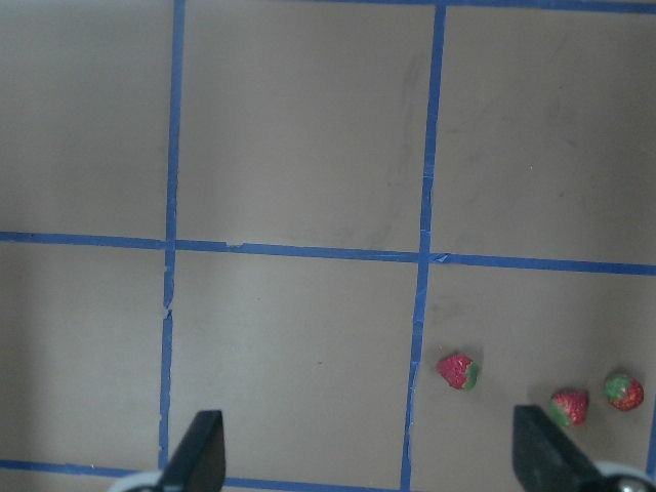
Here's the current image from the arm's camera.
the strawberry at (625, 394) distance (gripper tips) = 376 millimetres.
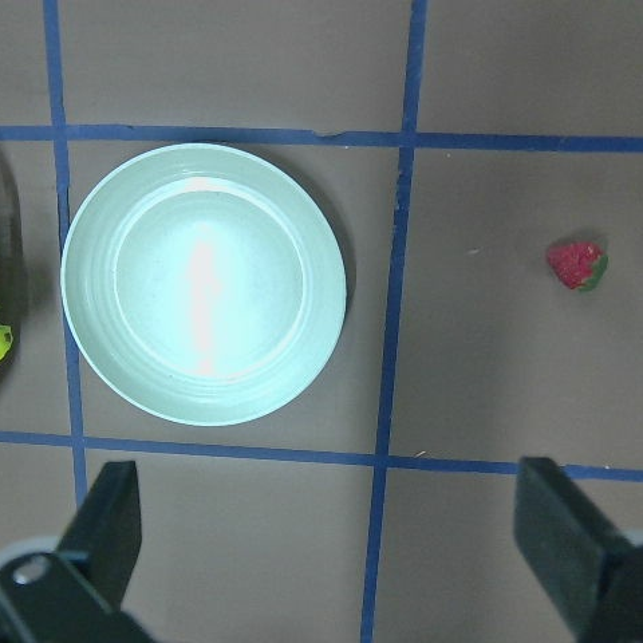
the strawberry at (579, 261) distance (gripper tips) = 313 millimetres.
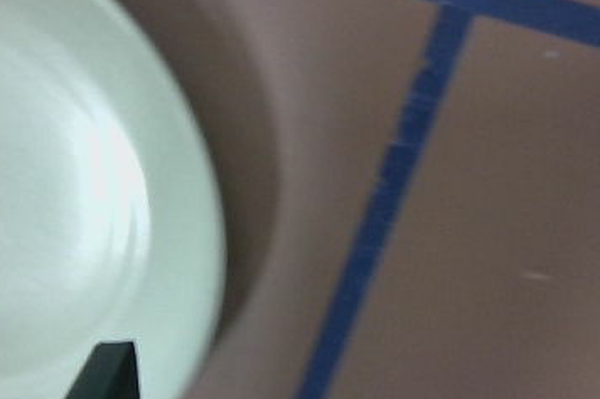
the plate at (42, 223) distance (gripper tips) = 126 millimetres.
